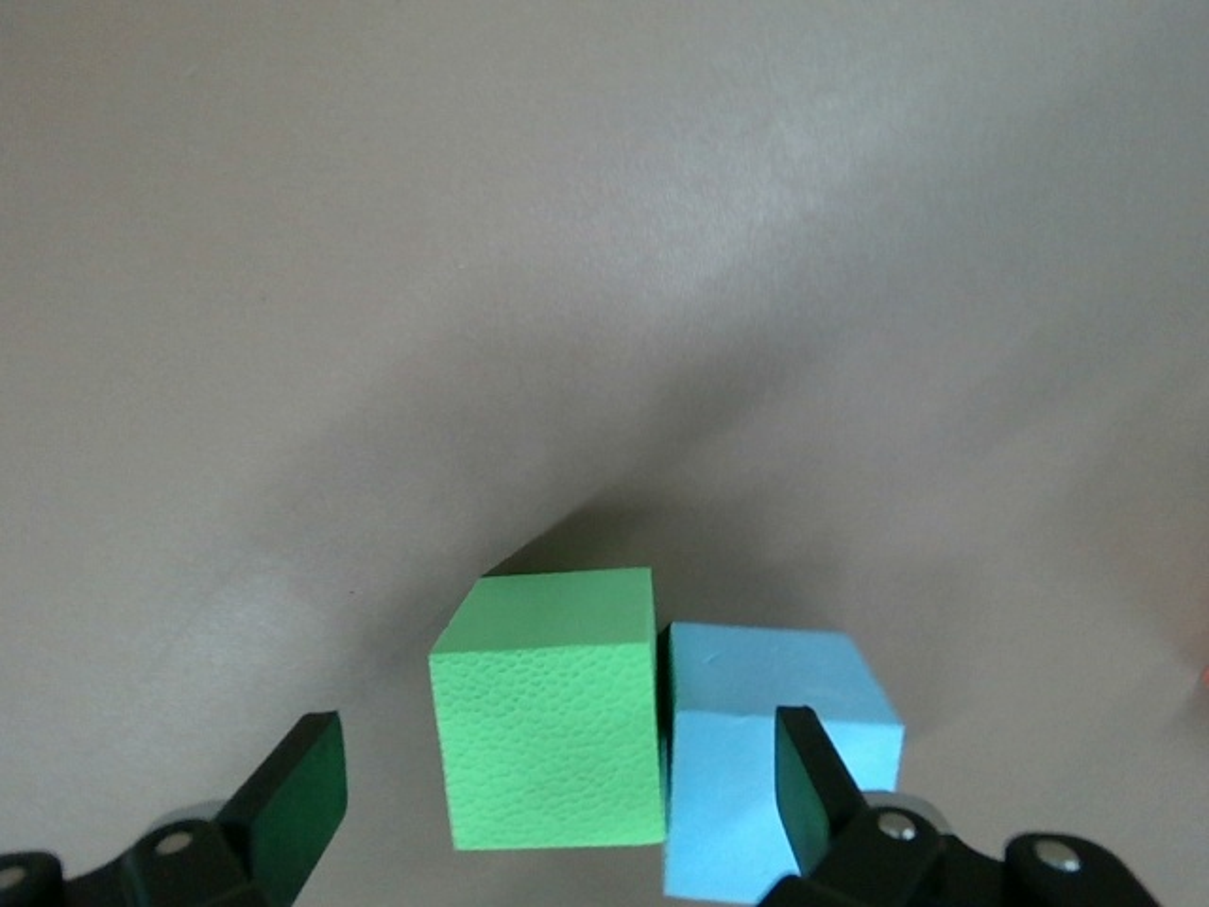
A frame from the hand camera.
<question>The green block seen at (543, 660) is the target. Which way does the blue cube seen at (732, 671) have to move in the image to reach it, right or left?</question>
<answer>left</answer>
<question>Would the green block seen at (543, 660) be too wide for fingers opened to 30 millimeters? True or false?</question>
<answer>true</answer>
